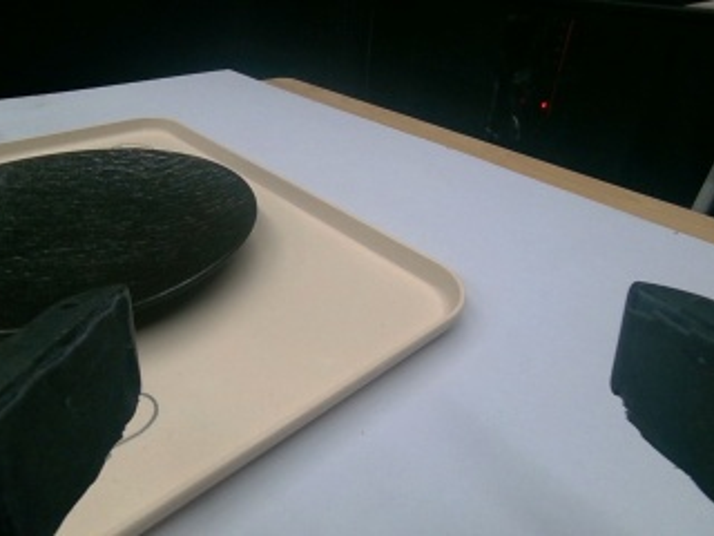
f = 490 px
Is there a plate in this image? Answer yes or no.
yes
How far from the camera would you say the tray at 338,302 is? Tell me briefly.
Roughly 0.251 m.
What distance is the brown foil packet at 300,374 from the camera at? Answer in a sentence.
This photo doesn't show any brown foil packet.
